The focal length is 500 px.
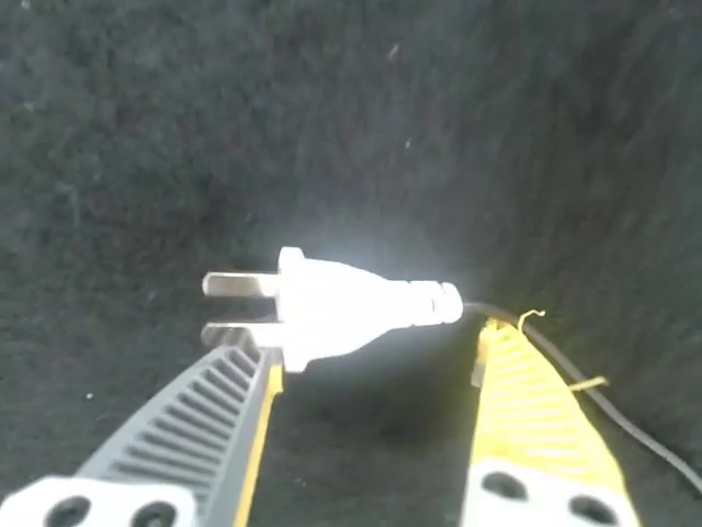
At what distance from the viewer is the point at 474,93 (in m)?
0.086

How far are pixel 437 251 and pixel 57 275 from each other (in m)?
0.077

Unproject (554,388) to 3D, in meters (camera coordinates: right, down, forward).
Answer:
(0.042, 0.025, 0.098)

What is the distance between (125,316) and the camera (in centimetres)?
10.6

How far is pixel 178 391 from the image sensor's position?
0.095m

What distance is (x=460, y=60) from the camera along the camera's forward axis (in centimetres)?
8.3

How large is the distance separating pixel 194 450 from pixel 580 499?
61 millimetres

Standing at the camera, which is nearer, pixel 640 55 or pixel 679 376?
pixel 640 55

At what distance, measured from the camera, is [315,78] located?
8.5 centimetres

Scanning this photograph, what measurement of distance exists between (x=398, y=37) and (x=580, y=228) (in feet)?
0.165

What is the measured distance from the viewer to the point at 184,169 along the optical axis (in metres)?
0.092

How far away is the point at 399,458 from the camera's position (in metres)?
0.126

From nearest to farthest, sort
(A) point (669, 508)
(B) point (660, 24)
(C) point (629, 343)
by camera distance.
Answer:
(B) point (660, 24) < (C) point (629, 343) < (A) point (669, 508)

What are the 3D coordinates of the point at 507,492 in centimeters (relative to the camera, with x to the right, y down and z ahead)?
(2.5, 3.6, 7.6)

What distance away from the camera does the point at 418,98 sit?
0.282 feet

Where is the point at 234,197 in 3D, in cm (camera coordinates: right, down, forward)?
(-2.0, -1.1, 9.4)

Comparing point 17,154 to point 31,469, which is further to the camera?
point 31,469

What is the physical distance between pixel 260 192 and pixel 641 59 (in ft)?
0.227

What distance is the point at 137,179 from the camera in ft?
0.304

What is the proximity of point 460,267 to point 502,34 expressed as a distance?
1.68 inches

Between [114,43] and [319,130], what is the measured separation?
0.119ft

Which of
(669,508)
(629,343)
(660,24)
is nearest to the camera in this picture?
(660,24)

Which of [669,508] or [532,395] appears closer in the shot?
[532,395]
